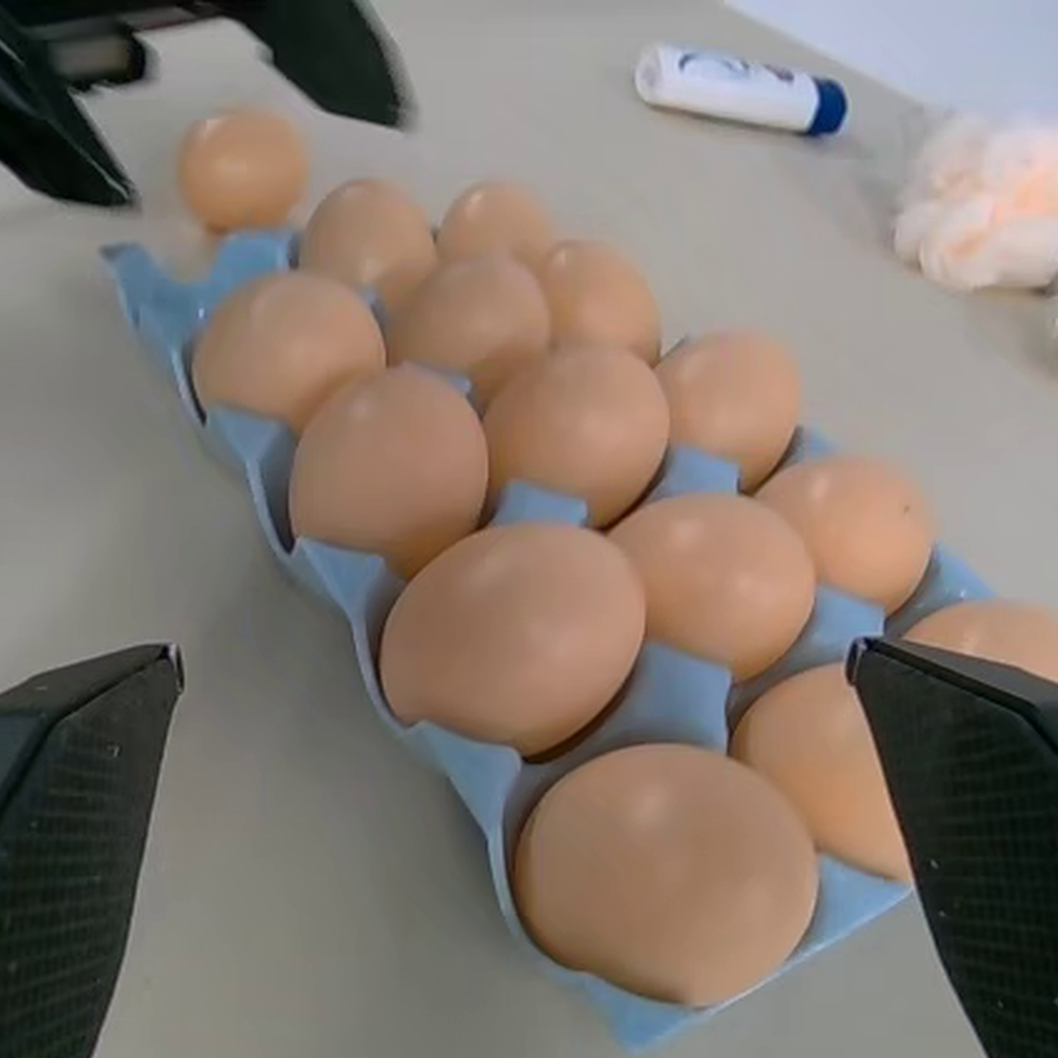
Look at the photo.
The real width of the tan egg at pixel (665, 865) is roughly 0.047m.
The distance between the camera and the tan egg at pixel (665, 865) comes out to 0.153m.
